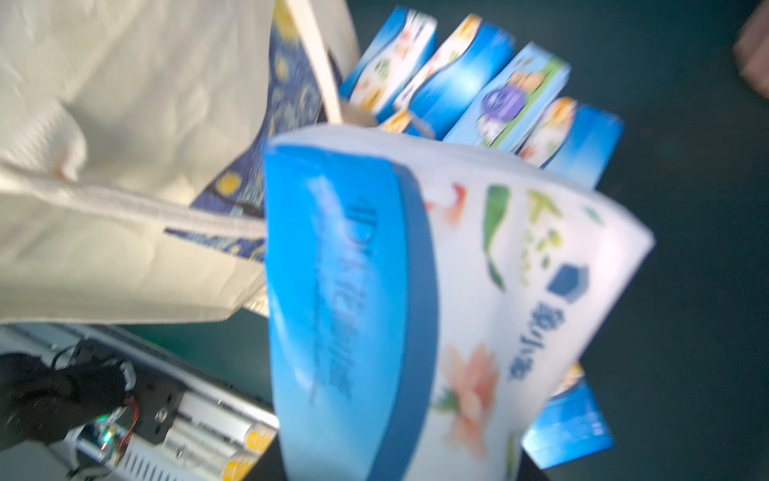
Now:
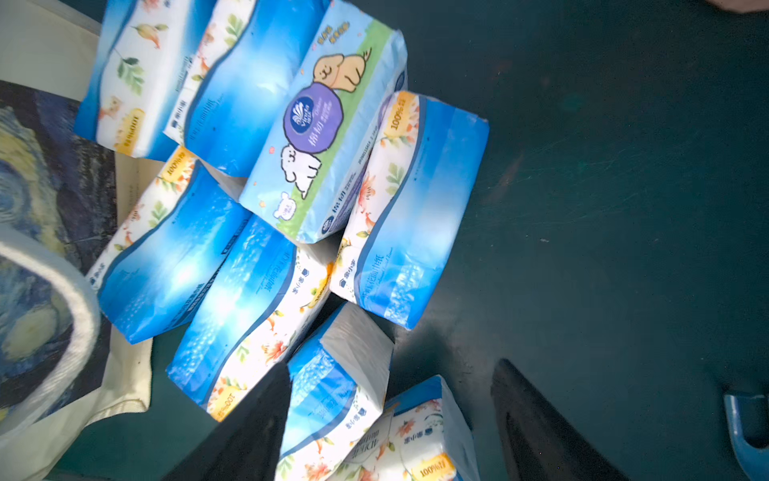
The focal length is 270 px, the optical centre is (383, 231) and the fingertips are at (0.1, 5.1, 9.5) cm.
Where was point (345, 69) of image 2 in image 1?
[528, 81]
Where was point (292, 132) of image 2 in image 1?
[487, 109]
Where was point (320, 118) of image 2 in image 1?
[509, 102]
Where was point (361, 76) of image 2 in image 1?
[538, 86]
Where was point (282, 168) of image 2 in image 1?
[476, 128]
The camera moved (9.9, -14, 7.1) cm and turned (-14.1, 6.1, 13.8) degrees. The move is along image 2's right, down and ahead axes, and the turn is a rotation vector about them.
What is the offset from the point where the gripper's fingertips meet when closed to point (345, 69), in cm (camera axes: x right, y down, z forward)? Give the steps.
Match in image 1: (528, 81)
Lens distortion: small
Corrected for the turn = (528, 81) rotated by (14.1, -6.1, -13.8) degrees = (465, -45)
Parallax in x = 465 - 345 = 120 px
Pixels from centre = 465 - 383 = 82 px
Depth = (focal length * move right - pixels from centre * move ahead) / parallax = (270 * 9.9 - 82 * 7.1) / 120 = (2673 - 582.2) / 120 = 2090.8 / 120 = 17.4 cm
Right of the camera: about -2.4 cm
Down from the camera: about -9.8 cm
From the fingertips = (right, down, depth) - fingertips = (-2.4, -9.8, 17.4) - (0.1, 5.1, 9.5) = (-2.5, -14.9, 7.9) cm
Is that point where the fingertips would close? no
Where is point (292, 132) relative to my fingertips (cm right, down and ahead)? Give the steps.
Match in image 1: (487, 109)
Lens distortion: small
Corrected for the turn = (487, 109) rotated by (14.1, -6.1, -13.8) degrees = (425, 1)
Parallax in x = 425 - 292 = 133 px
Pixels from centre = 425 - 383 = 42 px
Depth = (focal length * move right - pixels from centre * move ahead) / parallax = (270 * 9.9 - 42 * 7.1) / 133 = (2673 - 298.2) / 133 = 2374.8 / 133 = 17.9 cm
Right of the camera: about -6.0 cm
Down from the camera: about -6.1 cm
From the fingertips = (right, down, depth) - fingertips = (-6.0, -6.1, 17.9) - (0.1, 5.1, 9.5) = (-6.1, -11.2, 8.4) cm
Is that point where the fingertips would close? no
